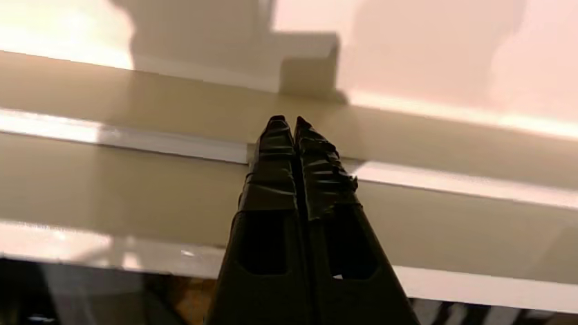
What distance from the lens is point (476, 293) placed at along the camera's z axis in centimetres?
20.2

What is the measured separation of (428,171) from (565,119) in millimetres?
127

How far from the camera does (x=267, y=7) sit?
24.6cm

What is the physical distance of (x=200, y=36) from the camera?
0.250m

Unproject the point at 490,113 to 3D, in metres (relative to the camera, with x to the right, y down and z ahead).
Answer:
(0.127, -0.032, 0.297)

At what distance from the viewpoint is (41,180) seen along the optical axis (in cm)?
18.0

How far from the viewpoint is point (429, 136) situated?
27.3 centimetres

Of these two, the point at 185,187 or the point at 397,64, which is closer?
the point at 185,187

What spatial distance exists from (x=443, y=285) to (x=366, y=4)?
5.95 inches

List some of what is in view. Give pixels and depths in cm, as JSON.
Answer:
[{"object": "drawer wall", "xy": [13, 119], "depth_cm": 19.9}]

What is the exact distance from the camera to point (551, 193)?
25.7cm

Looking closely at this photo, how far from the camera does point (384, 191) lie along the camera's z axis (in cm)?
23.2

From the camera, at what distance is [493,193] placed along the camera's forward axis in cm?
25.2

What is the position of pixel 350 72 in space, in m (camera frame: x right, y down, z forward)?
(0.036, -0.054, 0.272)

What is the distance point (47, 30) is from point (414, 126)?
0.219 meters
